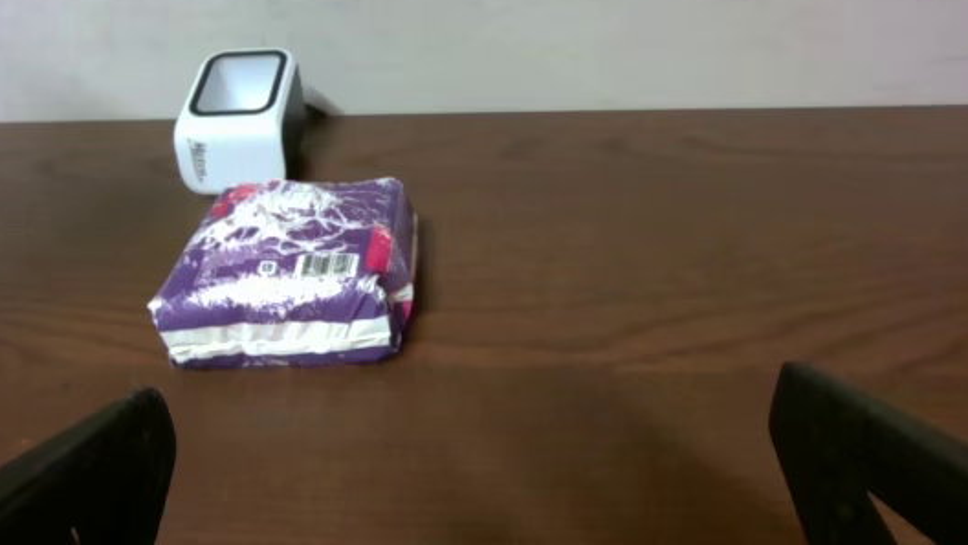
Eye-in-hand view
**Question:** If you stretched a string from the purple packet at (285, 294) straight to the barcode at (318, 263), how long would it be in cm?
**Answer:** 2.3

**Question:** I'm curious how wide the purple packet is. Measure in cm.
**Answer:** 13.0

**Question:** From the camera, how far is the barcode at (318, 263) in cm?
**Answer:** 31.1

**Question:** The purple packet — depth in cm?
**Answer:** 30.0

